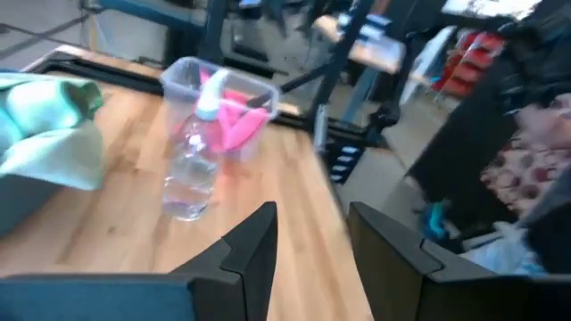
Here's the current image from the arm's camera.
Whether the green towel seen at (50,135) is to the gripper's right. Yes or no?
no
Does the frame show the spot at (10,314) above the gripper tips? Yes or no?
no
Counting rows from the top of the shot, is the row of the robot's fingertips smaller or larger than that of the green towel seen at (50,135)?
larger
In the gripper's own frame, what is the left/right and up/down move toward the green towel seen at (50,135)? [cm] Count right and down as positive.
(-31.0, 3.4)
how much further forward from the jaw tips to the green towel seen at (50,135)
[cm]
25.2
